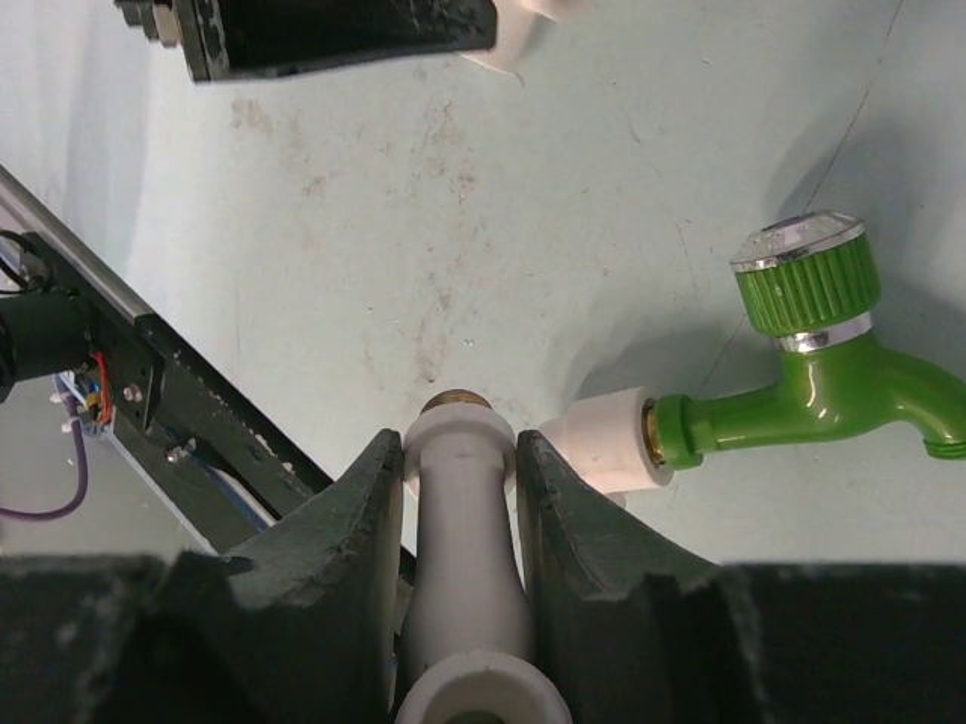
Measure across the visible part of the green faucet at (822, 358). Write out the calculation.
Actual span ≈ 7.2 cm
Opposite edges: (817, 213), (825, 441)
Span in the image = √((825 - 817)² + (441 - 213)²) = 228 px
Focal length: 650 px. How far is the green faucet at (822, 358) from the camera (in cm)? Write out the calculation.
Depth = focal length × actual span / span in the image = 650 × 7.2 / 228 = 20.5 cm
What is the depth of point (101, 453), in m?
0.550
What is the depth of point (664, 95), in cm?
23.0
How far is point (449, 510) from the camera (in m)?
0.117
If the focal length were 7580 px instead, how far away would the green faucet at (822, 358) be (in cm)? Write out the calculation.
Depth = focal length × actual span / span in the image = 7580 × 7.2 / 228 = 239.4 cm
